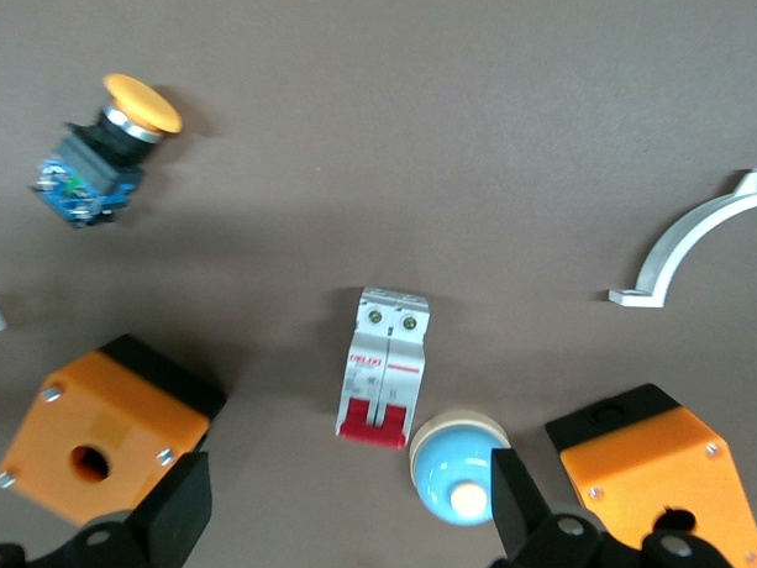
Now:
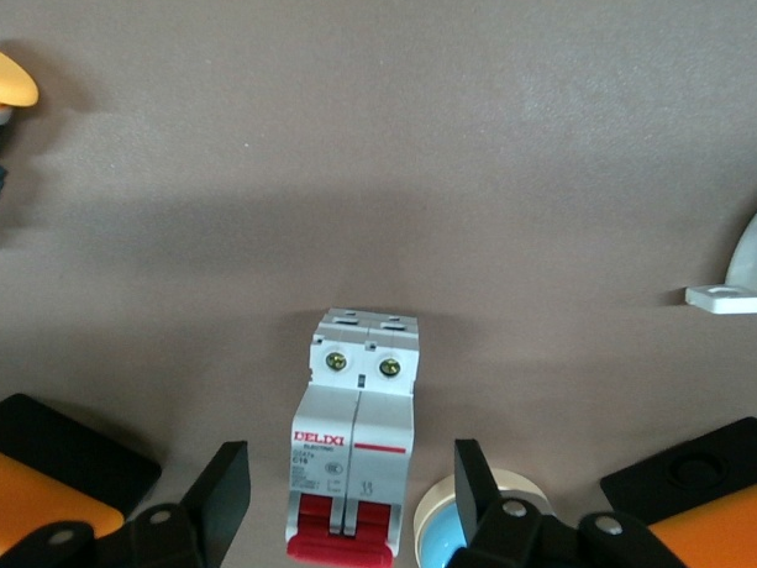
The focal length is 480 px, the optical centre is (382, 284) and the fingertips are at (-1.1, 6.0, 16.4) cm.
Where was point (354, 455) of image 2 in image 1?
[386, 374]
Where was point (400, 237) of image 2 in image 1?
[418, 241]
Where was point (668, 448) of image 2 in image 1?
[594, 403]
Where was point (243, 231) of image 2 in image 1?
[308, 229]
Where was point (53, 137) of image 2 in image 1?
[182, 152]
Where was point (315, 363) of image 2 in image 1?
[361, 317]
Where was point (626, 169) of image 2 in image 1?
[573, 206]
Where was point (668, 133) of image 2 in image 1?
[601, 185]
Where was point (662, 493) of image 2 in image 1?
[585, 428]
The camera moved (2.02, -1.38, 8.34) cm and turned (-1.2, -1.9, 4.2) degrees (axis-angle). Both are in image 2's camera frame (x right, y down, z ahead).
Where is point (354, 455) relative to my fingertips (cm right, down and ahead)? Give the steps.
Same point in image 1: (386, 374)
Lens distortion: small
Without the rotation = (386, 374) rotated by (1.2, 1.9, -4.2) degrees = (408, 363)
Disparity in y = 363 - 455 = -92 px
Pixels from centre = 363 - 284 = 79 px
Depth = (focal length × move down - pixels from centre × move ahead) / disparity = (480 × (-1.38) - 79 × 8.34) / (-92) = (-662.4 - 658.86) / (-92) = -1321.26 / (-92) = 14.4 cm
Right of the camera = (x - centre x) × depth / focal length = (354 - 382) × 14.4 / 480 = -0.8 cm
Down from the camera = (y - centre y) × depth / focal length = (455 - 284) × 14.4 / 480 = 5.1 cm
Offset = (right, down, depth) - fingertips = (-0.8, 5.1, 14.4) - (-1.1, 6.0, 16.4) = (0.3, -0.9, -2.0) cm
If I closed now, would that point be between the fingertips? maybe
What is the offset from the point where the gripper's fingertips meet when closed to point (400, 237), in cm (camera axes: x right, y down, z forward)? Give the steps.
Same point in image 1: (418, 241)
Lens distortion: small
Without the rotation = (418, 241) rotated by (1.2, 1.9, -4.2) degrees = (430, 228)
Disparity in x = 430 - 400 = 30 px
Pixels from centre = 430 - 382 = 48 px
Depth = (focal length × move right - pixels from centre × move ahead) / disparity = (480 × 2.02 - 48 × 8.34) / 30 = (969.6 - 400.32) / 30 = 569.28 / 30 = 19.0 cm
Right of the camera = (x - centre x) × depth / focal length = (400 - 382) × 19.0 / 480 = 0.7 cm
Down from the camera = (y - centre y) × depth / focal length = (237 - 284) × 19.0 / 480 = -1.9 cm
Offset = (right, down, depth) - fingertips = (0.7, -1.9, 19.0) - (-1.1, 6.0, 16.4) = (1.8, -7.9, 2.6) cm
If I closed now, would that point be between the fingertips? no
